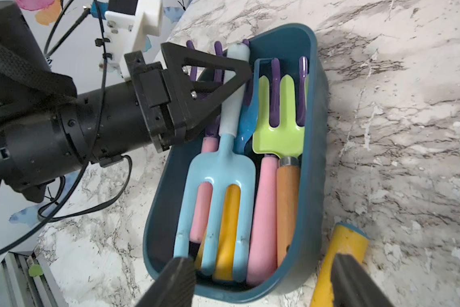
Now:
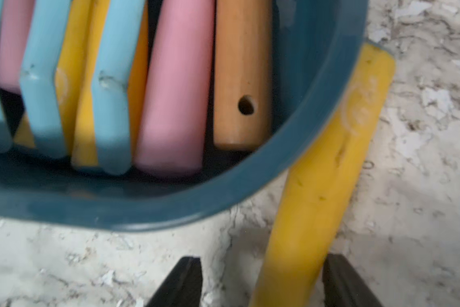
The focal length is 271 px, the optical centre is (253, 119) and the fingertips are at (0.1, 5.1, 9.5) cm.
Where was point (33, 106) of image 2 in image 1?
[206, 252]
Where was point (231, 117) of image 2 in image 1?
[283, 254]
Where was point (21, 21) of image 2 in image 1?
[204, 213]
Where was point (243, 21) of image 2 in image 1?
[287, 208]
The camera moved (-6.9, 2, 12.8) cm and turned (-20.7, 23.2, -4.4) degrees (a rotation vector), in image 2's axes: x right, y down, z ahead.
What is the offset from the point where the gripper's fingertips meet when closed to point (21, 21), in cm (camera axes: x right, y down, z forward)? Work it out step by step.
Match in image 1: (204, 213)
Lens distortion: small, but non-square pixels can throw off triangulation
Depth ≈ 10.1 cm
Right of the camera ≈ -8.7 cm
Down from the camera ≈ -3.4 cm
From the fingertips = (right, down, depth) - fingertips = (-8.7, -3.4, 10.1) - (0.1, 5.1, 9.5) = (-8.8, -8.5, 0.6) cm
Between the fingers? no
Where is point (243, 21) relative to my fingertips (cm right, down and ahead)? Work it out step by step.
Match in image 1: (287, 208)
Lens distortion: small, but non-square pixels can throw off triangulation
Depth ≈ 10.2 cm
Right of the camera ≈ -0.4 cm
Down from the camera ≈ -3.4 cm
From the fingertips = (right, down, depth) - fingertips = (-0.4, -3.4, 10.2) - (0.1, 5.1, 9.5) = (-0.5, -8.5, 0.7) cm
Between the fingers? no
